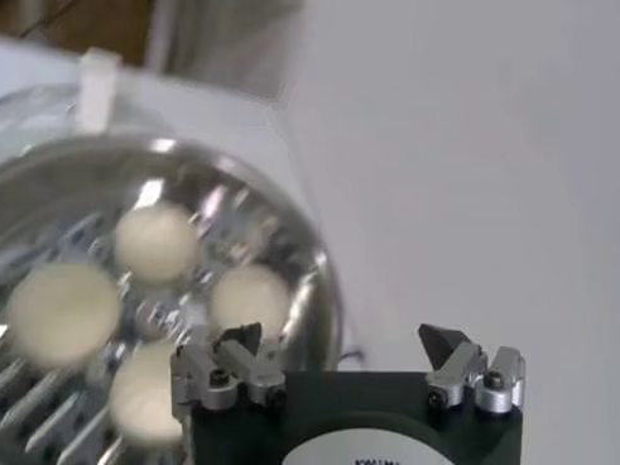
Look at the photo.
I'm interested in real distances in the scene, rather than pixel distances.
[request] Point x=570, y=128 to point x=13, y=32, how far?
[reply] Roughly 1.670 meters.
[request] What's the spatial distance between point x=255, y=52 and point x=279, y=76?
[reply] The distance is about 0.212 meters.
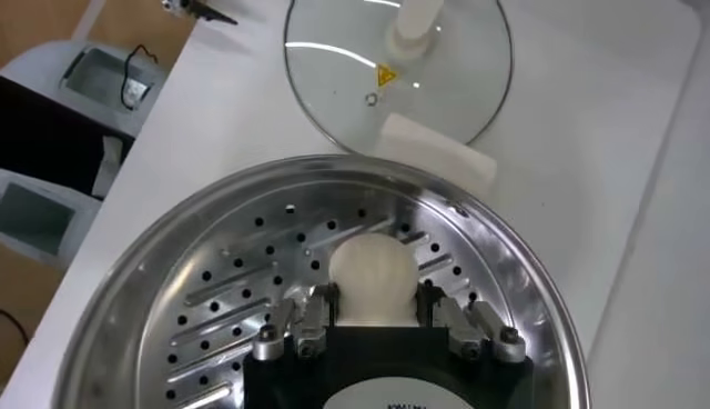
[request] Point x=575, y=68 to point x=17, y=76, how far?
[reply] Roughly 1.231 meters.
[request] What's the spatial distance between point x=372, y=41 and point x=193, y=165?
[reply] The distance is about 0.261 meters.
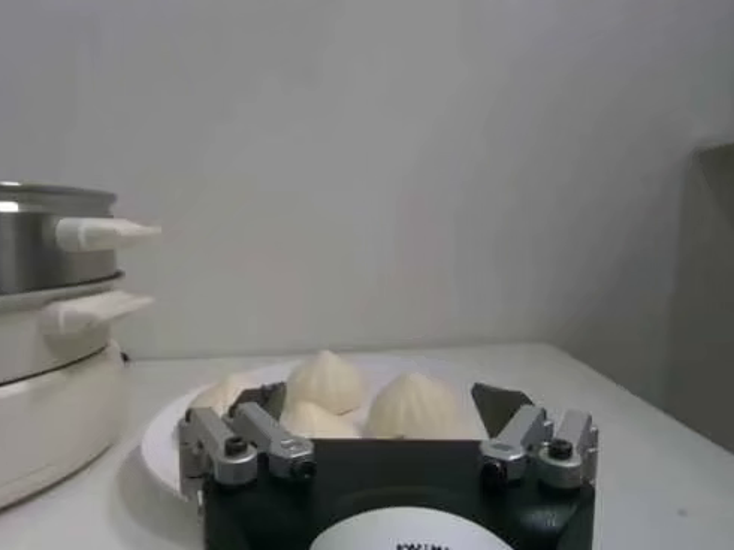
[request] The baozi at x=414, y=404 to point x=223, y=190, how far?
[reply] Roughly 0.386 meters.
[request] What's the spatial distance between point x=709, y=523 and point x=205, y=301?
[reply] The distance is about 0.551 meters.
